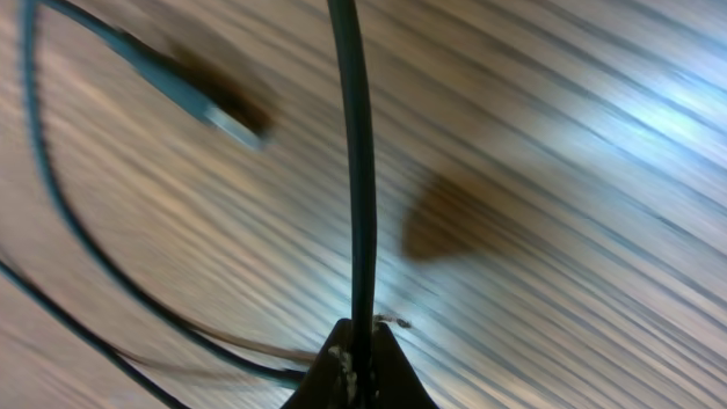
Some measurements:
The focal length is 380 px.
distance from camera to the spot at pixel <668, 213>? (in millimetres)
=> roughly 85 millimetres
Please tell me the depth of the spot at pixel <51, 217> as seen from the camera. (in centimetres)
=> roughly 16.0 centimetres
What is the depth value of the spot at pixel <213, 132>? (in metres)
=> roughly 0.118 metres
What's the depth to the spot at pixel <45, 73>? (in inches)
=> roughly 5.2 inches
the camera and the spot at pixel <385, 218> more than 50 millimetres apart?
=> yes
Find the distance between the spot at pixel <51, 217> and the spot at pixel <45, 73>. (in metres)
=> roughly 0.062 metres
